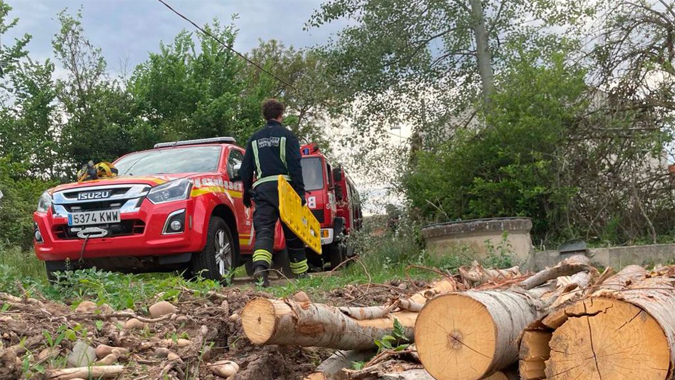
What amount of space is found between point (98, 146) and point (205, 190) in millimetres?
18058

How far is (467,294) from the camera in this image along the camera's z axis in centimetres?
309

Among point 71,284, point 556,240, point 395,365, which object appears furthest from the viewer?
point 556,240

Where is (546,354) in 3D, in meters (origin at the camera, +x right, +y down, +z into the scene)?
(0.88, 0.69, 2.99)

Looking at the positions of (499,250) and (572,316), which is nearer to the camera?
(572,316)

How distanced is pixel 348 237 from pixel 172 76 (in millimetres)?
15938

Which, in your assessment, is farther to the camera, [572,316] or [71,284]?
[71,284]

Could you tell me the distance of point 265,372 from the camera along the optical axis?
3502 millimetres

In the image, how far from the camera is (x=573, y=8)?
15.0 m

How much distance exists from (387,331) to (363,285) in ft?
6.76

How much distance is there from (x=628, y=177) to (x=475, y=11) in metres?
7.14

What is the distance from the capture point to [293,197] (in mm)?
7438

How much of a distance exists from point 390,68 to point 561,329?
47.2ft

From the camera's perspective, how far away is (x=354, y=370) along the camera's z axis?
11.0 feet

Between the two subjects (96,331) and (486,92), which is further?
(486,92)

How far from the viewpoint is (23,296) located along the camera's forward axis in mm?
4383

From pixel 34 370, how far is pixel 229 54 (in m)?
23.8

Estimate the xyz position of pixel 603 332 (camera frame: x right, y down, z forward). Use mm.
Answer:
(1044, 560, 2783)

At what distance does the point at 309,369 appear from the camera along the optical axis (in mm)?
3729

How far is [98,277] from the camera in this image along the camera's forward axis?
5203 millimetres

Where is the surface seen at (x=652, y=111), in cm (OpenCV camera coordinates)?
(454, -113, 1022)

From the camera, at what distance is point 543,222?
399 inches

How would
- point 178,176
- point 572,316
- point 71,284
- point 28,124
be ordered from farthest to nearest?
point 28,124 → point 178,176 → point 71,284 → point 572,316
